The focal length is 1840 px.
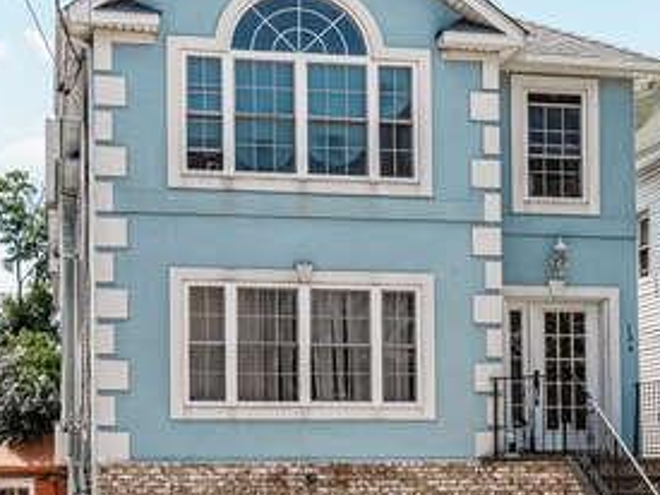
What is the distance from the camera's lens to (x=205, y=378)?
22.1 metres

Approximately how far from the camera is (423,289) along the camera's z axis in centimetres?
2255

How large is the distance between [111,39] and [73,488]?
9599 millimetres

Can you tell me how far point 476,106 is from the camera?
22.9 m

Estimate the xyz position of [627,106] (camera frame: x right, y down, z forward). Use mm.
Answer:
(3931, -1860, 24062)

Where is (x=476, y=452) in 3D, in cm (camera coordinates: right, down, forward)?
(180, 253, 2255)

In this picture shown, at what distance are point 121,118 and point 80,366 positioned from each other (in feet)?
20.1

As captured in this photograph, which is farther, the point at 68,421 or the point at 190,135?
the point at 68,421

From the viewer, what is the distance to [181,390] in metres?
21.9

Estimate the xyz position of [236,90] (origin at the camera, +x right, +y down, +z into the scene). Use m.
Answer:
(-1.12, -1.90, 22.37)

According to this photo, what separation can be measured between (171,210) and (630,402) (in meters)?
6.55

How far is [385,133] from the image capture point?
2270 centimetres

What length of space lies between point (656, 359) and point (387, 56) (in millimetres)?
9138

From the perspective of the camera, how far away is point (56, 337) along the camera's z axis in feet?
174

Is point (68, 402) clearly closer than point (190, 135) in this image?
No

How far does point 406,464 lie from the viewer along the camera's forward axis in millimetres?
22365

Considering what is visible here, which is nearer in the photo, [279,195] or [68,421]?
[279,195]

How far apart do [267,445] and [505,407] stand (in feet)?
9.69

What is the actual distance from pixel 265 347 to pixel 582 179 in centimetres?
490

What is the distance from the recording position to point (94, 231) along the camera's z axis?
21726 millimetres

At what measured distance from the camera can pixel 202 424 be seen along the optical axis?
22.0 metres
